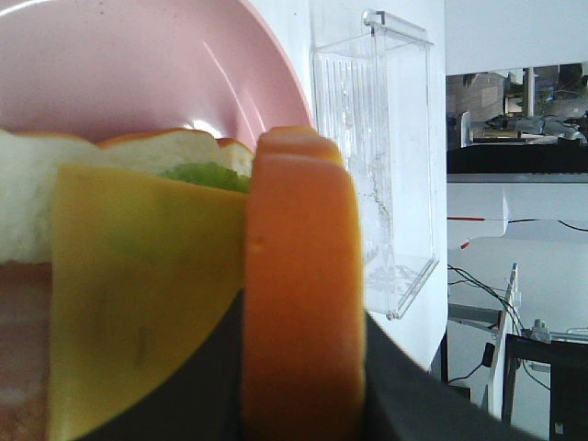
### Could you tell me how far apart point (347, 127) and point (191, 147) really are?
My estimate is 0.204m.

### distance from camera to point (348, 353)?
Looks like 0.071m.

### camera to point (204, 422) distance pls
Its depth is about 0.063m.

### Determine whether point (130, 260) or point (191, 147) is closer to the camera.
Point (130, 260) is nearer the lens.

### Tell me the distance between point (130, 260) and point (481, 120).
Looks like 3.938m.

